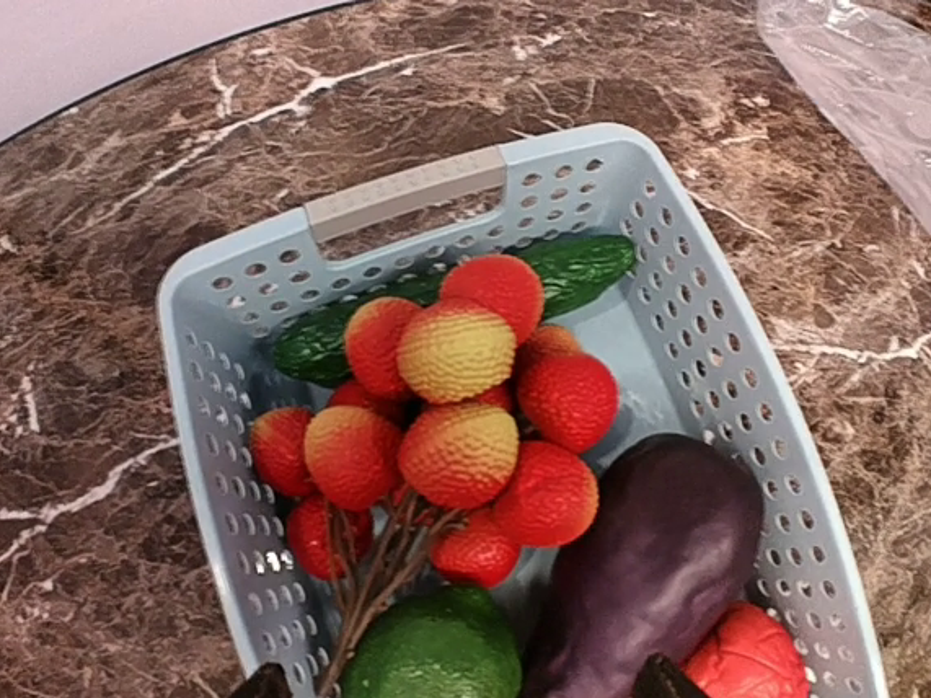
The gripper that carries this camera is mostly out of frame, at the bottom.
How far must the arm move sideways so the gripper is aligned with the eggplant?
right: 0.064 meters
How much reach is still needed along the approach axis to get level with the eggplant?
0.076 meters
